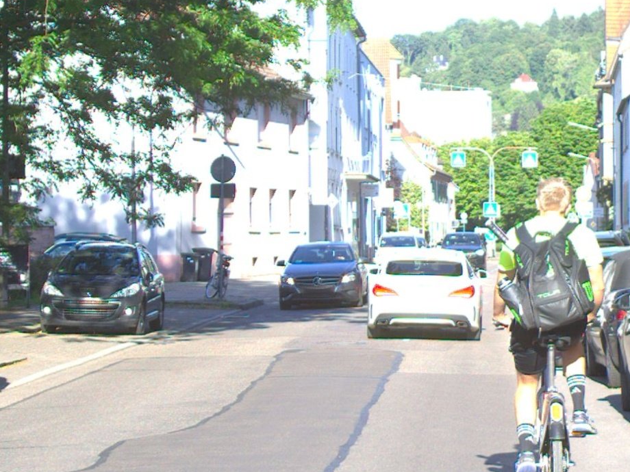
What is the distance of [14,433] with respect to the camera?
64.2 feet

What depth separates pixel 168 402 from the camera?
22630 mm

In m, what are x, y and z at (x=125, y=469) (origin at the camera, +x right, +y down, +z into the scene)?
(-1.28, 1.57, 15.89)

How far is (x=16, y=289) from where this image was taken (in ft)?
150

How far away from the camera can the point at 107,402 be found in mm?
22738

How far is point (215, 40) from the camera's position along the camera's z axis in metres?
33.4

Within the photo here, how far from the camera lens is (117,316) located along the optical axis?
38101 mm

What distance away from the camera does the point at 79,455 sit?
1730cm

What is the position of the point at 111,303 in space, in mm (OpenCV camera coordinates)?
(-3306, 1093, 38307)

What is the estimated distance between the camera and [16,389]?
2600cm

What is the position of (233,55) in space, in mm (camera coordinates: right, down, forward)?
(-1178, -2582, 33943)

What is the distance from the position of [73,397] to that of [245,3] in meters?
11.3

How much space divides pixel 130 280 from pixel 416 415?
19.3 m

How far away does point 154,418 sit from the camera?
20.6 meters

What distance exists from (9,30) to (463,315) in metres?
10.5
